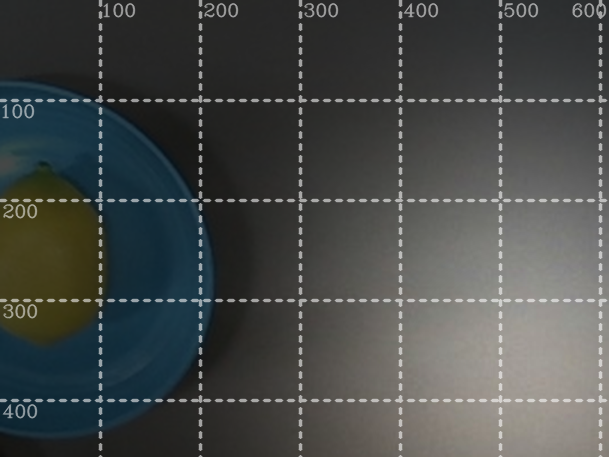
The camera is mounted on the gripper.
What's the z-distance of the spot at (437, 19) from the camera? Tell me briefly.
That's 45.1 cm.
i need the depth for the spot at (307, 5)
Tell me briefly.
I'd estimate 45.7 cm.
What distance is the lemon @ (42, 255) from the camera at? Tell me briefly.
Around 43.9 cm.
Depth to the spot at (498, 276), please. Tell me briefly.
That's 48.0 cm.
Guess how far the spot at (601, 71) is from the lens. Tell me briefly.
Close to 44.7 cm.
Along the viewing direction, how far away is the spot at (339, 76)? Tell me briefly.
That's 46.3 cm.
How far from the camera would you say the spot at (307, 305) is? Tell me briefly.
That's 49.7 cm.
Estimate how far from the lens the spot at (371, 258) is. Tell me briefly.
Depth: 48.6 cm.
